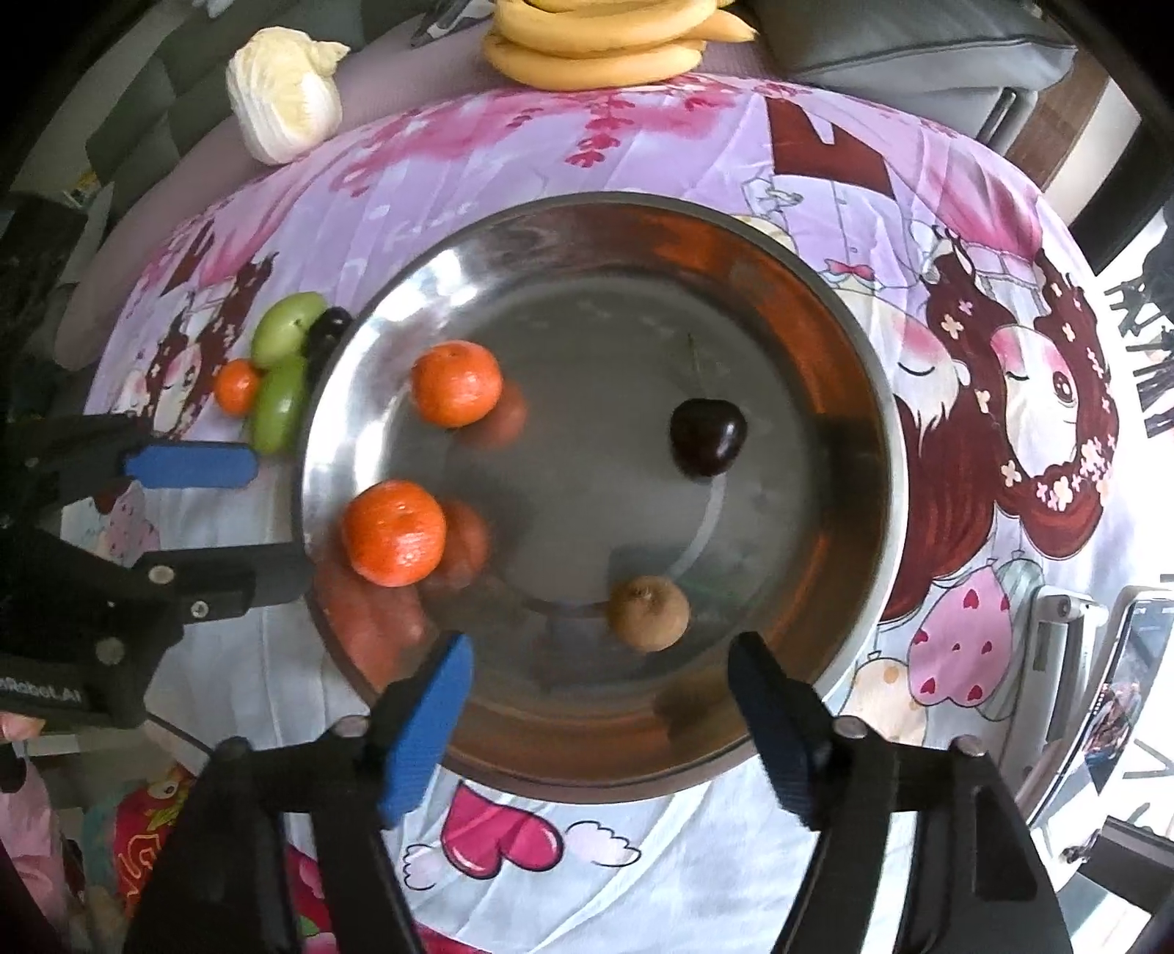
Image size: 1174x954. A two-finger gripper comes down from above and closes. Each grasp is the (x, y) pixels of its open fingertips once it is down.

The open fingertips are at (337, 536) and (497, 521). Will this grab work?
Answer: No

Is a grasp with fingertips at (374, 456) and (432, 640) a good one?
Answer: Yes

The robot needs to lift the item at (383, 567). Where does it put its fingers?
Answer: [[392, 611], [427, 460]]

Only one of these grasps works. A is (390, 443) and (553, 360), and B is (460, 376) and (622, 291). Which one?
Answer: A

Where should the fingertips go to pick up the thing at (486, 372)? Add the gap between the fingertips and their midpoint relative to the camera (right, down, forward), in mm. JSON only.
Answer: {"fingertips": [[416, 445], [516, 347]], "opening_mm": 58, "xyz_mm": [-53, -49, 176]}

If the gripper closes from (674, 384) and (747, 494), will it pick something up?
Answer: Yes

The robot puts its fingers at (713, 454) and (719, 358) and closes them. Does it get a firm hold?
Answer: No

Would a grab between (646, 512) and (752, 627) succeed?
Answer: No

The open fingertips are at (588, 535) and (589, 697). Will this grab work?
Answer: No

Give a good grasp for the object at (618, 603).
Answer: [[589, 578], [707, 649]]

